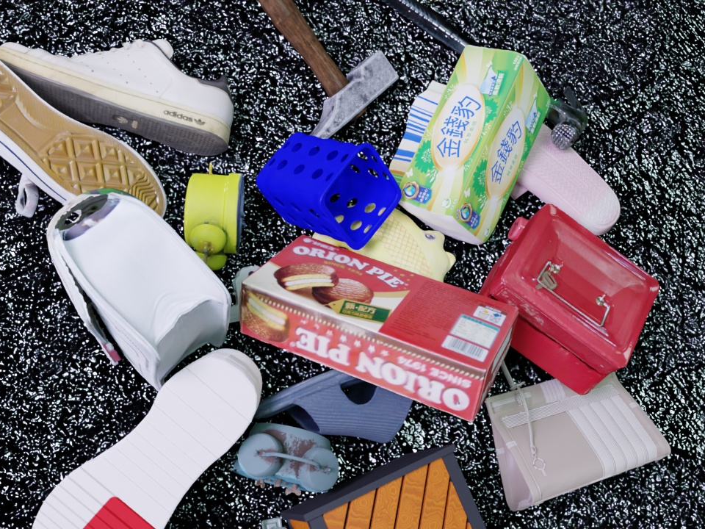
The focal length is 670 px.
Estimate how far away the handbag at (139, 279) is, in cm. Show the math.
Opposite edges: (74, 198), (190, 353)
True span ≈ 16.8 cm
Span in the image = √((190 - 74)² + (353 - 198)²) = 194 px
Distance = focal length × true span / span in the image = 670 × 16.8 / 194 = 58.0 cm
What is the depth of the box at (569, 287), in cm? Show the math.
Opposite edges: (500, 256), (633, 351)
True span ≈ 17.6 cm
Span in the image = √((633 - 500)² + (351 - 256)²) = 163 px
Distance = focal length × true span / span in the image = 670 × 17.6 / 163 = 72.3 cm
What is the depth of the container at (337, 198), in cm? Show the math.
Opposite edges: (281, 145), (381, 225)
True span ≈ 13.2 cm
Span in the image = √((381 - 281)² + (225 - 145)²) = 128 px
Distance = focal length × true span / span in the image = 670 × 13.2 / 128 = 69.1 cm
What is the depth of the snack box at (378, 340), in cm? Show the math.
Opposite edges: (248, 276), (497, 370)
True span ≈ 24.8 cm
Span in the image = √((497 - 248)² + (370 - 276)²) = 266 px
Distance = focal length × true span / span in the image = 670 × 24.8 / 266 = 62.5 cm
